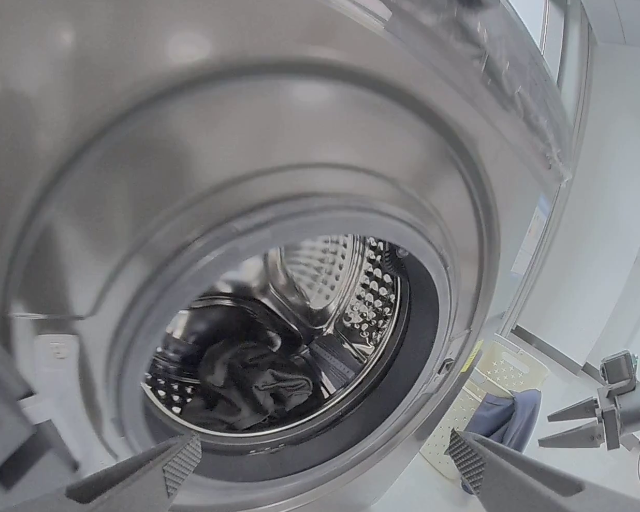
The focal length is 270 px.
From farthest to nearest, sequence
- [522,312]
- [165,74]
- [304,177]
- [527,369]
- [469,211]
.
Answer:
[522,312] > [527,369] > [469,211] > [304,177] > [165,74]

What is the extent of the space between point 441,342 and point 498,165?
0.187 metres

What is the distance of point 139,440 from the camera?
0.138 m

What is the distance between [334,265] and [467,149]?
41.8 centimetres

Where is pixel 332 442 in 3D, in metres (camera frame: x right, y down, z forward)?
(0.017, 0.239, 0.296)

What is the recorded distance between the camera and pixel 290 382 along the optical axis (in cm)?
34.4

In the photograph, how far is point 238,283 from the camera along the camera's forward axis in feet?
1.478

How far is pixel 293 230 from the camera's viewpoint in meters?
0.144

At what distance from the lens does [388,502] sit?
1.571 ft

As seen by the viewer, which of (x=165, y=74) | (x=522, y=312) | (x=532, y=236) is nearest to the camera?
(x=165, y=74)

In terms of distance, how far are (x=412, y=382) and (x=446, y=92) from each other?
0.961ft

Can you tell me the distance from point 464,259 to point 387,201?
4.80 inches

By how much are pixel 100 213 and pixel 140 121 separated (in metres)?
0.043

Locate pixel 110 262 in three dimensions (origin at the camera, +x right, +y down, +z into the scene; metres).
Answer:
(-0.101, -0.001, 0.110)

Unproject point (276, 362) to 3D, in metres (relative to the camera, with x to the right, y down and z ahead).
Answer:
(-0.064, 0.152, 0.366)

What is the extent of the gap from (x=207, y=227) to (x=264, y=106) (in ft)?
0.208

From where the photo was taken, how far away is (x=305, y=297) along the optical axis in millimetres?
543

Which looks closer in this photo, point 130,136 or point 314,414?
point 130,136

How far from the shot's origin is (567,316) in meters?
1.650

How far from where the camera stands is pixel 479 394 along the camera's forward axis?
1.749 feet

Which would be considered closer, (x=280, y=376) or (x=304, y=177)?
(x=304, y=177)

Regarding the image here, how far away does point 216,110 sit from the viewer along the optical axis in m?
0.110

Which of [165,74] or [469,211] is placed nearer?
[165,74]
